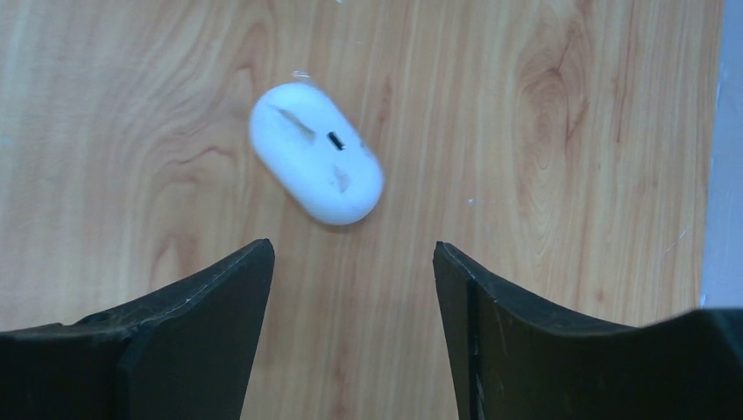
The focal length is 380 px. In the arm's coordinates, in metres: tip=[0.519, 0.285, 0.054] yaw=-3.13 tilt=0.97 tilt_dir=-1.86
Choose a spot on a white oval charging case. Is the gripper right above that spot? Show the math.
White oval charging case: pixel (318, 157)
Where the gripper would land: (328, 247)
Gap right in the image: about -0.011 m
Gap up in the image: about 0.039 m
Image right, in the arm's axes = (cos(yaw), sin(yaw)) = (cos(-3.13), sin(-3.13)) = (-1.000, -0.012)
Image up, in the arm's axes = (-sin(yaw), cos(yaw)) = (0.012, -1.000)
Move = gap right * image right + gap up * image up = -0.011 * (-1.000, -0.012) + 0.039 * (0.012, -1.000) = (0.011, -0.039) m
Goal = tip + move = (0.519, 0.285) + (0.011, -0.039) = (0.530, 0.246) m
Length of the move = sqrt(0.011^2 + (-0.039)^2) = 0.041 m
Lined up (within 0.02 m)? 0.041 >= 0.02, so no
